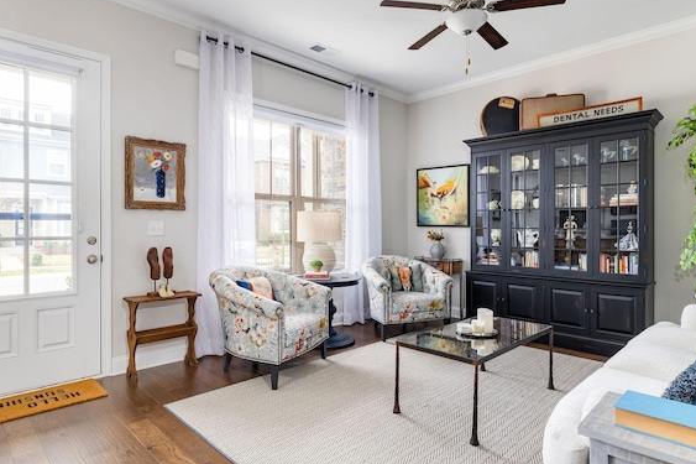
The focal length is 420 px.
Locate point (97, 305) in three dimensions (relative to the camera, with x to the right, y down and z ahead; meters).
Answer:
(-1.91, 0.56, 3.23)

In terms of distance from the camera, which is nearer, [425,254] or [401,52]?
[401,52]

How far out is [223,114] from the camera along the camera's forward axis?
3813 mm

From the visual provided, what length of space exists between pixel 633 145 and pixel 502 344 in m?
2.40

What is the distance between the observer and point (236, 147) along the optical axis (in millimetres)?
3900

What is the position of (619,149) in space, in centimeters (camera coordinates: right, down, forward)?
(243, -74, 374)

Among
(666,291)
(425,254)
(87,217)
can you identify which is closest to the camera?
(87,217)

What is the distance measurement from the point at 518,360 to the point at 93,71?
409 centimetres

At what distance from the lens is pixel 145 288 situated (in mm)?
3458

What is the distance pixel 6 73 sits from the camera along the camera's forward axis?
2.89 m

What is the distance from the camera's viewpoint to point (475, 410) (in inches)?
87.0

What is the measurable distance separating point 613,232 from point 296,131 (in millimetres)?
3292

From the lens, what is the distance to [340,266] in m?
5.09

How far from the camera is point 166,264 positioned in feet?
11.0

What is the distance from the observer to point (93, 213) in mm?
3204

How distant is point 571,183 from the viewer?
4018 millimetres

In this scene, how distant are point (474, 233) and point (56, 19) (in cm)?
418

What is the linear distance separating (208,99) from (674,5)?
13.0 ft

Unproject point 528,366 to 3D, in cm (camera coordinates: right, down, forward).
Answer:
(147, 110, 342)

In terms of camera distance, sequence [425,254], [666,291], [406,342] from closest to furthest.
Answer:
[406,342], [666,291], [425,254]

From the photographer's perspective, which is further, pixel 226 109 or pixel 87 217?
pixel 226 109

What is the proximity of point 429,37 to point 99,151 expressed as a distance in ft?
8.65

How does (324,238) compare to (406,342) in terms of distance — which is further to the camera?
(324,238)
